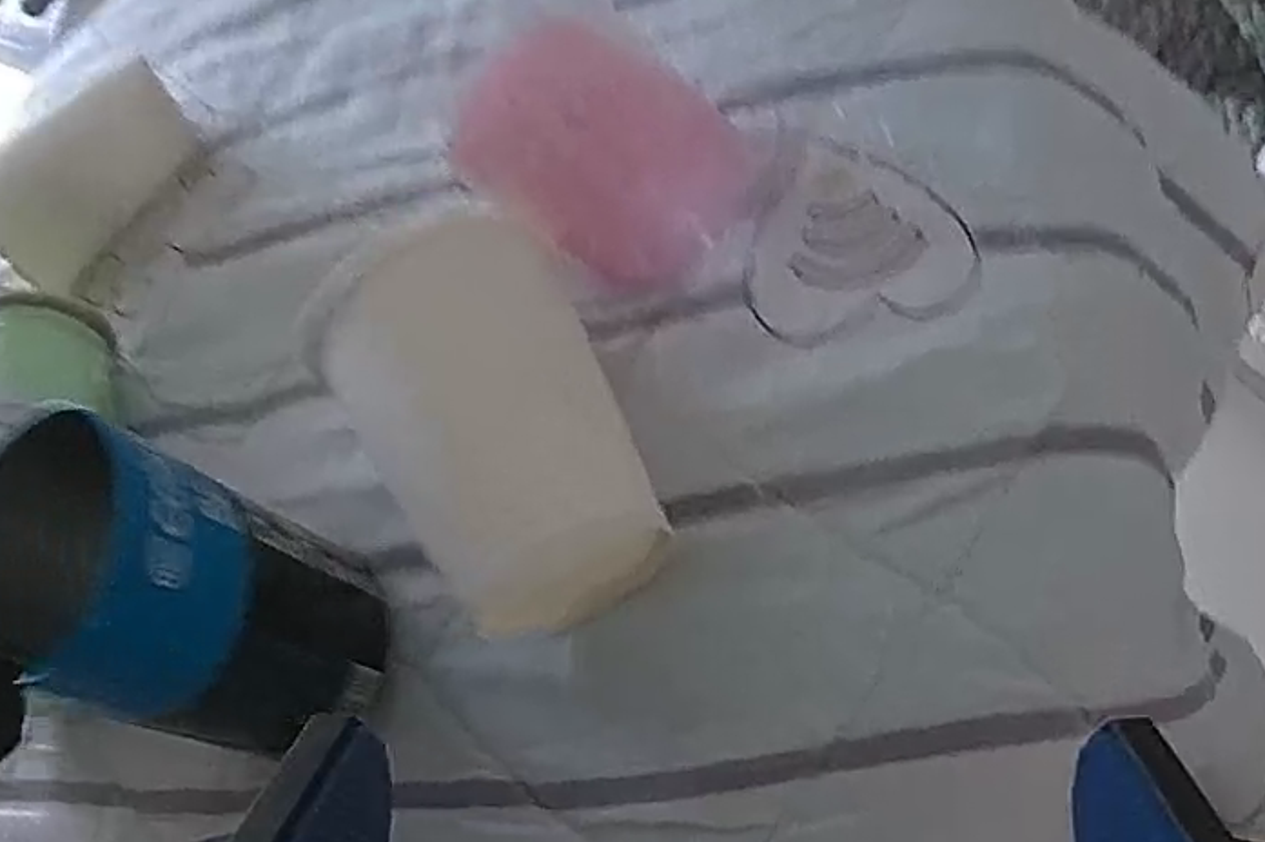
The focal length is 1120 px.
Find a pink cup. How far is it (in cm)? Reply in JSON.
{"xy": [588, 135], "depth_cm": 27.9}
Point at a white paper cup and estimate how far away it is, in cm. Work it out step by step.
Location: (449, 340)
Opposite edges: (385, 237), (608, 603)
Size in pixels = √((608 − 385)² + (603 − 237)²) = 429 px
Actual size ≈ 10.4 cm
Depth = focal length × actual size / size in pixels = 1120 × 10.4 / 429 = 27.2 cm
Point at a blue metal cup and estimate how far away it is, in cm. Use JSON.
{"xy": [135, 585], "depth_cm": 20.8}
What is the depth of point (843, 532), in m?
0.274
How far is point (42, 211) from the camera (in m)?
0.360
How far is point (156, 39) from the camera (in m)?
0.450
